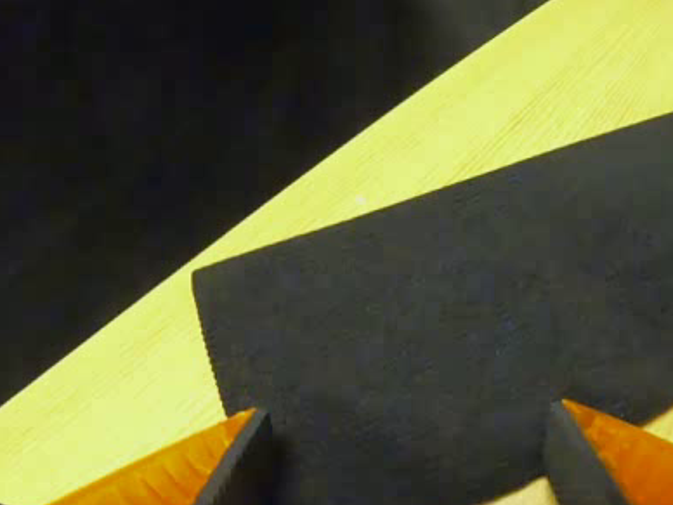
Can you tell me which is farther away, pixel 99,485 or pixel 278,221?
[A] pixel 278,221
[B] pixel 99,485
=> [A] pixel 278,221
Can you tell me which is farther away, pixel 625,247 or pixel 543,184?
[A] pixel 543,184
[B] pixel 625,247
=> [A] pixel 543,184
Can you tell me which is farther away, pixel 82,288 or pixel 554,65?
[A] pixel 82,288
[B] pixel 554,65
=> [A] pixel 82,288
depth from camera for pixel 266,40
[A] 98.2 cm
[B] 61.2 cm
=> [B] 61.2 cm
